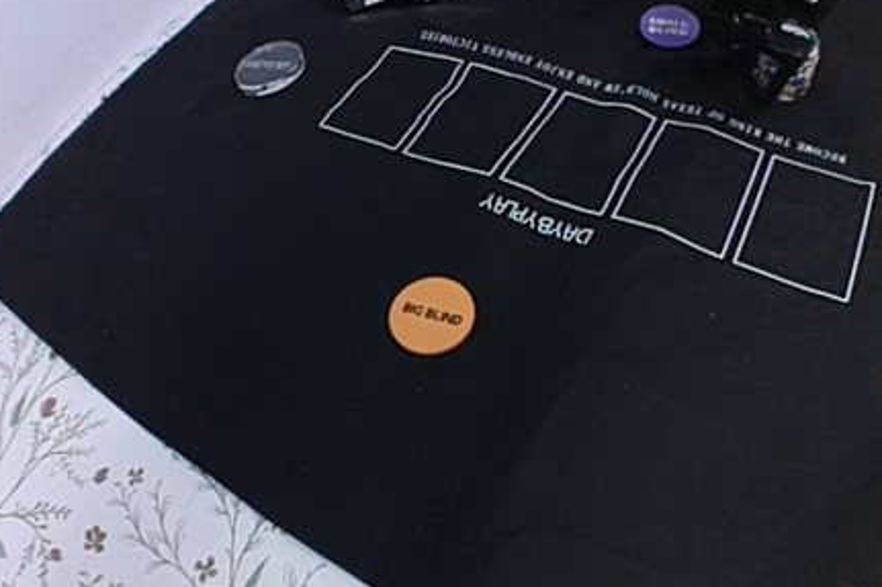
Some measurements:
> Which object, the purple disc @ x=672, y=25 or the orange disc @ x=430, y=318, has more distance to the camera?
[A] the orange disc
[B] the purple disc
[B] the purple disc
